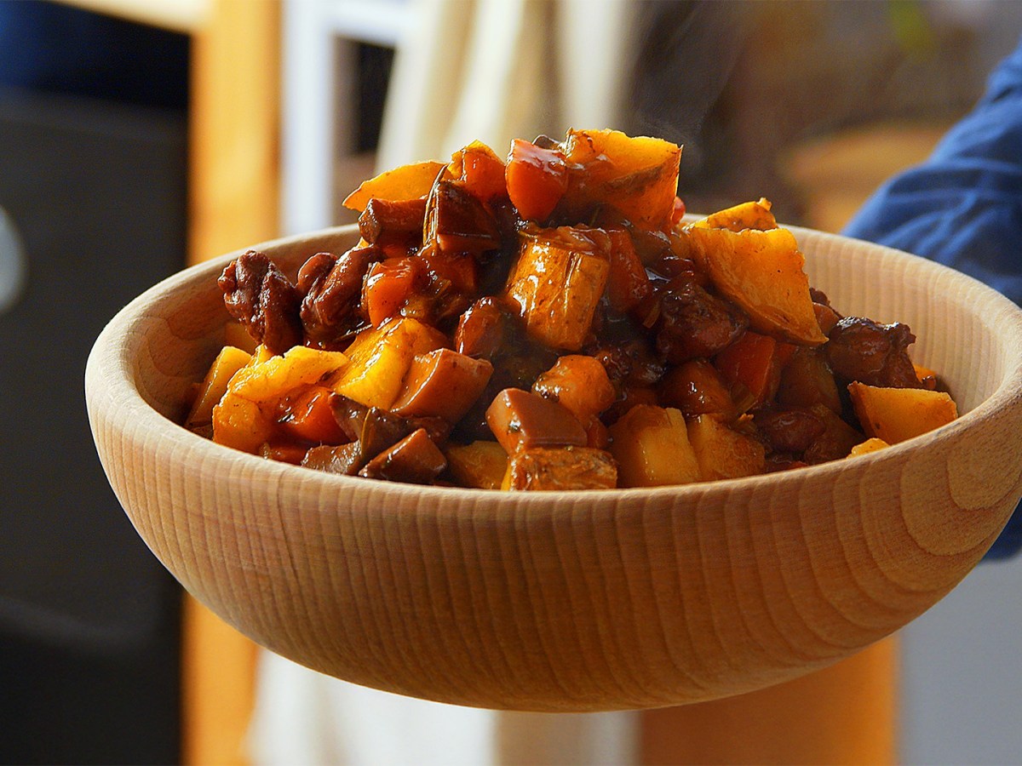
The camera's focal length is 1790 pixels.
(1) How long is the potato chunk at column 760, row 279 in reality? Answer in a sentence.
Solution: Measured along its longest side, the potato chunk at column 760, row 279 is about 3.9 centimeters.
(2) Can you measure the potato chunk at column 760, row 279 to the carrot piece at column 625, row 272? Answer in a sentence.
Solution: The Euclidean distance from the potato chunk at column 760, row 279 to the carrot piece at column 625, row 272 measures 3.1 centimeters.
